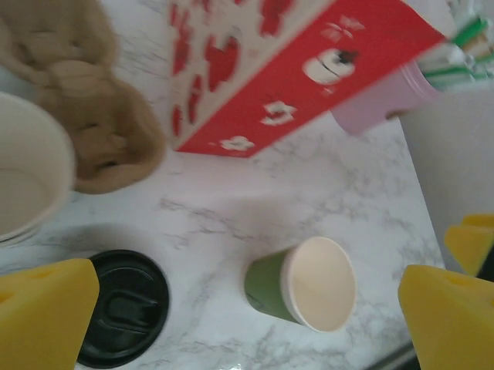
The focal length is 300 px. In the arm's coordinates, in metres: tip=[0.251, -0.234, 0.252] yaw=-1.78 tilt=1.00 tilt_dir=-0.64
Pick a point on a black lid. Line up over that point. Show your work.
Black lid: at (131, 310)
Going straight down, the gripper lands at: (126, 285)
Gap right in the image ≈ 0.006 m
Gap up in the image ≈ -0.018 m
Image right, in the arm's axes = (cos(yaw), sin(yaw)) = (cos(-1.78), sin(-1.78)) = (-0.208, -0.978)
Image up, in the arm's axes = (-sin(yaw), cos(yaw)) = (0.978, -0.208)
Move = gap right * image right + gap up * image up = 0.006 * (-0.208, -0.978) + (-0.018) * (0.978, -0.208) = (-0.019, -0.002) m
Goal = tip + move = (0.251, -0.234) + (-0.019, -0.002) = (0.232, -0.236) m
Length of the move = sqrt((-0.019)^2 + (-0.002)^2) = 0.019 m
Lined up before the move (within 0.02 m)? 0.019 < 0.02, so yes
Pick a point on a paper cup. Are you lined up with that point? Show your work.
Paper cup: at (36, 153)
Going straight down, the gripper lands at: (126, 285)
Gap right in the image ≈ -0.077 m
Gap up in the image ≈ 0.082 m
Image right, in the arm's axes = (cos(yaw), sin(yaw)) = (cos(-1.78), sin(-1.78)) = (-0.208, -0.978)
Image up, in the arm's axes = (-sin(yaw), cos(yaw)) = (0.978, -0.208)
Move = gap right * image right + gap up * image up = -0.077 * (-0.208, -0.978) + 0.082 * (0.978, -0.208) = (0.096, 0.058) m
Goal = tip + move = (0.251, -0.234) + (0.096, 0.058) = (0.347, -0.176) m
Length of the move = sqrt(0.096^2 + 0.058^2) = 0.112 m
Lined up (within 0.02 m)? 0.112 >= 0.02, so no
